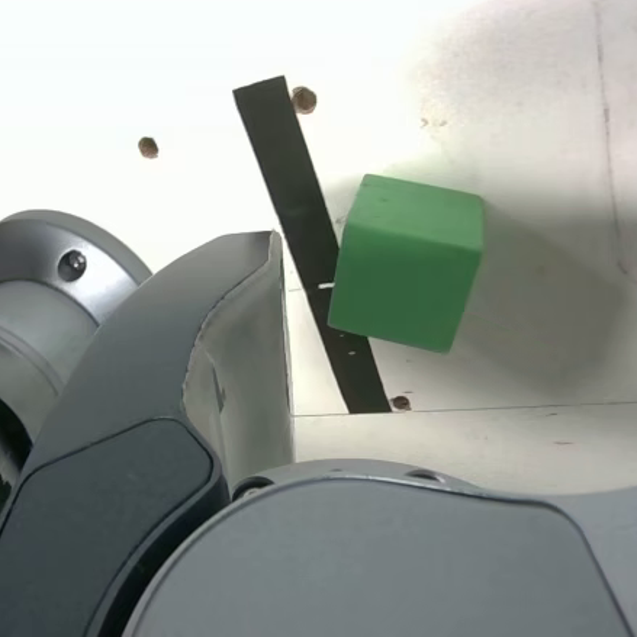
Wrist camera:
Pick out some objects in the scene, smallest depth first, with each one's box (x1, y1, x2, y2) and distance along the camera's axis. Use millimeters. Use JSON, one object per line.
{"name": "green cube", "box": [329, 176, 483, 353], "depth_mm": 165}
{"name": "black tape strip", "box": [234, 77, 390, 414], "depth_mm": 195}

